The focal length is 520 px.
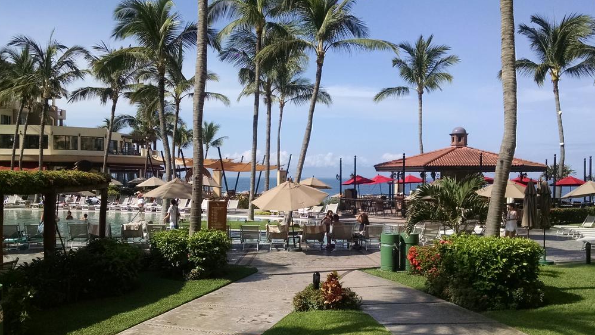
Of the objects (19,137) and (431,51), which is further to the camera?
(19,137)

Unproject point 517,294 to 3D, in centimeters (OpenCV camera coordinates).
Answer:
(372, 214, 881)

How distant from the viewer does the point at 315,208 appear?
98.0 feet

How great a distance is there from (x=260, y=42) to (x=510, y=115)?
15.5 metres

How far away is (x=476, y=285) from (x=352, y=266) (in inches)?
192

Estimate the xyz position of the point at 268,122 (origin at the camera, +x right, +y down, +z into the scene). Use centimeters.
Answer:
(-200, -305, 3512)

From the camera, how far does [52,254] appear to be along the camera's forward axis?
30.9 ft

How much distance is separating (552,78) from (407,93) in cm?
1146

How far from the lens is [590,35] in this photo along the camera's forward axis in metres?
30.7

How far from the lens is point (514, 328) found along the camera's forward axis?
7559 millimetres

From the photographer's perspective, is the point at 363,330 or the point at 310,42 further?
the point at 310,42

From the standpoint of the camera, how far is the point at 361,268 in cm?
1342

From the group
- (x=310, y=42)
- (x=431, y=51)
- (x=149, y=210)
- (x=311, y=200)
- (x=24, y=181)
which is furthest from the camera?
(x=431, y=51)

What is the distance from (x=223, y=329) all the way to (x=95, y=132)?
5248 centimetres

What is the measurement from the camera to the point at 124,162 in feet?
190

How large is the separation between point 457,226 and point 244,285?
25.0 feet

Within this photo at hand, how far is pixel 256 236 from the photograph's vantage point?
55.8ft

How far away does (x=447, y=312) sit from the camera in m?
8.58

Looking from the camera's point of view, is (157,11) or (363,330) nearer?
(363,330)

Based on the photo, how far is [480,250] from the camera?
9.25 metres

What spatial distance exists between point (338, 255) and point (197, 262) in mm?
5581

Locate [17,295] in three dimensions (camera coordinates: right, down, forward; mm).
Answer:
(-4051, 1856, 7256)

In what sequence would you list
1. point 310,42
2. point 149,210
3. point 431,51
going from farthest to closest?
point 431,51 → point 149,210 → point 310,42
